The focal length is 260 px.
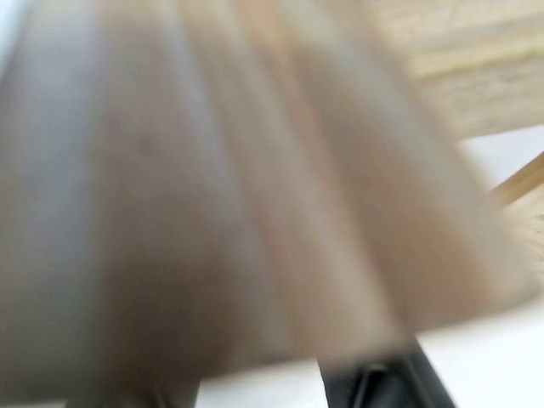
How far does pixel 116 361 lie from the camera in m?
0.061

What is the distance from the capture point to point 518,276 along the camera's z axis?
80 millimetres

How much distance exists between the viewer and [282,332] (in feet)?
0.215

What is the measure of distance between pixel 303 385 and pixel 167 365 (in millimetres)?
39

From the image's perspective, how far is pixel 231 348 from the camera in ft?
0.216

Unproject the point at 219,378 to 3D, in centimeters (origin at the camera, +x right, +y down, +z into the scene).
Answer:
(-1.4, 4.3, 7.1)

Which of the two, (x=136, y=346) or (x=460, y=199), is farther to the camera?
(x=460, y=199)

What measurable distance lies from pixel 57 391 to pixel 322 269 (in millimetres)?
74

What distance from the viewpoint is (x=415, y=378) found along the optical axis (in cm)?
6.1

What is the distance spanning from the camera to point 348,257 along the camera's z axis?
0.074 m

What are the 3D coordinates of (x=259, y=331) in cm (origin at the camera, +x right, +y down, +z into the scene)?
(-0.3, 3.5, 8.3)

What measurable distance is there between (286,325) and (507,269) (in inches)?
2.85

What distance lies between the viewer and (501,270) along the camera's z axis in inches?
3.18

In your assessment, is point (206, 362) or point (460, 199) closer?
point (206, 362)

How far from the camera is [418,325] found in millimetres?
71

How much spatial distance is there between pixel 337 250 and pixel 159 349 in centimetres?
5.5

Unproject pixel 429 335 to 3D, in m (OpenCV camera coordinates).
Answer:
(0.052, 0.036, 0.083)

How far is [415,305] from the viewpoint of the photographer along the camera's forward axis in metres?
0.073

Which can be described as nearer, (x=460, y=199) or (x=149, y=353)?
(x=149, y=353)
